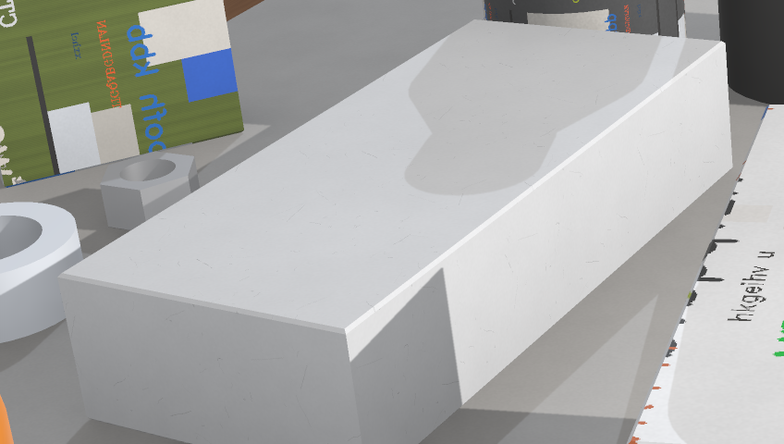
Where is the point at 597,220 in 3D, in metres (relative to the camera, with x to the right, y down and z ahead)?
(0.051, 0.000, 0.495)

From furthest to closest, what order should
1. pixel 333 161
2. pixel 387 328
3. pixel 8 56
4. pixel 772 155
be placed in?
pixel 8 56 → pixel 333 161 → pixel 387 328 → pixel 772 155

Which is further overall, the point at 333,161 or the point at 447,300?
the point at 333,161

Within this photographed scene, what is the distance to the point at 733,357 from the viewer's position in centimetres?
30.2

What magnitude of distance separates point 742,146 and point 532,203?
0.13 metres

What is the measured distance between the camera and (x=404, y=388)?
0.43m

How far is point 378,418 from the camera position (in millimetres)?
424

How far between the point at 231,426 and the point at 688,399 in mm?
170

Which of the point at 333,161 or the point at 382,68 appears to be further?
the point at 382,68

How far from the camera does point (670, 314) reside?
0.48 meters

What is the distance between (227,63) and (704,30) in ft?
0.54

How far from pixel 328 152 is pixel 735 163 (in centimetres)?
12.8

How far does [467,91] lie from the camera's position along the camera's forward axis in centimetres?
53.1

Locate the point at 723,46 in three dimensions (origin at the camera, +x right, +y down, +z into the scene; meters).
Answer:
(0.090, -0.048, 0.543)

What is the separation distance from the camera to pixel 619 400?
1.467ft

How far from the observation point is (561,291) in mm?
484

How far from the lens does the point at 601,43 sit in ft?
1.81

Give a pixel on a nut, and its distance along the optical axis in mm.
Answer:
(146, 187), 564 mm
